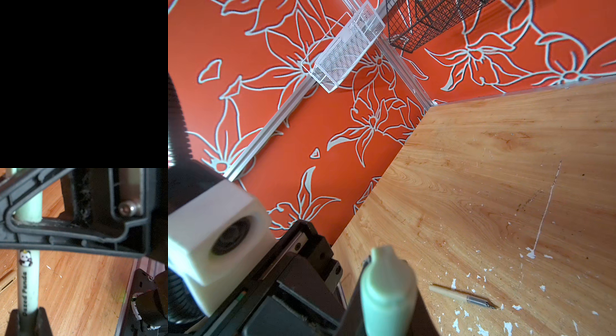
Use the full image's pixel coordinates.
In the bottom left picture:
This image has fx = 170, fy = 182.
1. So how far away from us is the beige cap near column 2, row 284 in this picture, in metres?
0.334m from the camera.
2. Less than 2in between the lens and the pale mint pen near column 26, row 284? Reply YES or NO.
NO
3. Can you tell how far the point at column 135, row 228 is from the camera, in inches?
Approximately 3.6in.
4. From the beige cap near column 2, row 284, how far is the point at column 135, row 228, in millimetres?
Close to 313mm.
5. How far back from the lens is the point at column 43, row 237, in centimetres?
7.4cm from the camera.
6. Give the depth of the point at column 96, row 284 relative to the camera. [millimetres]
About 461mm.
